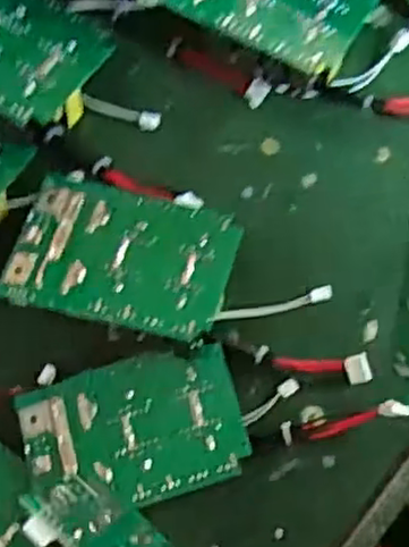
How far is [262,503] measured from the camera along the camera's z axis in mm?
592

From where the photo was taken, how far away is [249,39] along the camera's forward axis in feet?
1.91

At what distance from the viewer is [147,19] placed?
66.1cm

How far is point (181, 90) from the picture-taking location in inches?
26.00

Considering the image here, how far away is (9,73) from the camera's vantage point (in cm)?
62.9

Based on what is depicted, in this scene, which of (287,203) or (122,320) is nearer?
(122,320)

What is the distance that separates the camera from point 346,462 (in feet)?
1.94

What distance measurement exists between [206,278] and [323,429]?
0.15 metres

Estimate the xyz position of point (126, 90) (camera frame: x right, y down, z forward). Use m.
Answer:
(-0.062, -0.149, 0.665)

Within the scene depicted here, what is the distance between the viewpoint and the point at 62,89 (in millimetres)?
635

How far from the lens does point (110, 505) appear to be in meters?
0.42

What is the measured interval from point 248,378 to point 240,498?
0.314ft

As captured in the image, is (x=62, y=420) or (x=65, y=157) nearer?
(x=62, y=420)

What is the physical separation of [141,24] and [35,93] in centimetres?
10.8

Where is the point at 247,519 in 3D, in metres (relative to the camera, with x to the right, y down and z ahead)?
(0.034, 0.196, 0.594)

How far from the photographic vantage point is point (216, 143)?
65.2 centimetres

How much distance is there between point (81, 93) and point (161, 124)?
0.225ft

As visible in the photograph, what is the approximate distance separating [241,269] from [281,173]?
0.281 ft

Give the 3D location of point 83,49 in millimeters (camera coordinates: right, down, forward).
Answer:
(-95, -177, 652)

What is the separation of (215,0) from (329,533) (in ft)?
1.37
